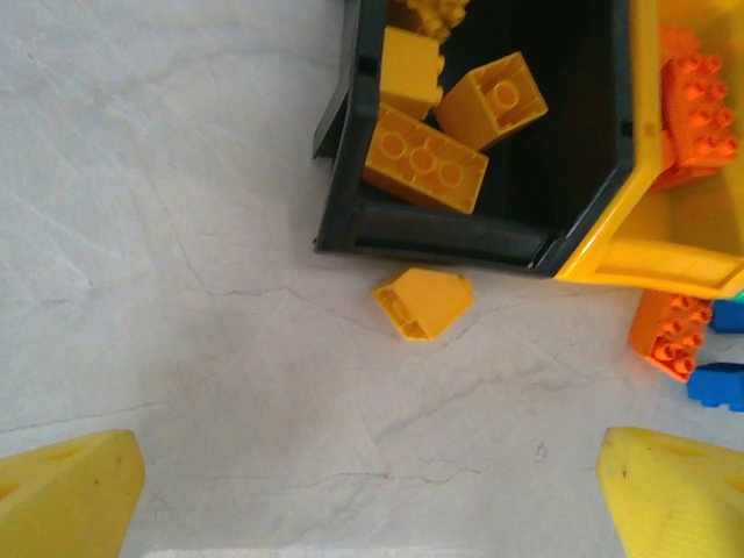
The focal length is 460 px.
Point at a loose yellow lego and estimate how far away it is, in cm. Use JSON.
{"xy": [422, 302], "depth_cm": 20.2}
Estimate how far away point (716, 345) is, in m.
0.29
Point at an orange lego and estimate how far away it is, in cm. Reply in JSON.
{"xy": [670, 333], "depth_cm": 25.5}
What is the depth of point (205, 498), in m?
0.20
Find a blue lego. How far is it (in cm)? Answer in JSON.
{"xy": [717, 384], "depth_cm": 26.4}
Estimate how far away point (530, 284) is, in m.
0.26
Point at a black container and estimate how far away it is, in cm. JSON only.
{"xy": [430, 230], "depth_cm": 19.7}
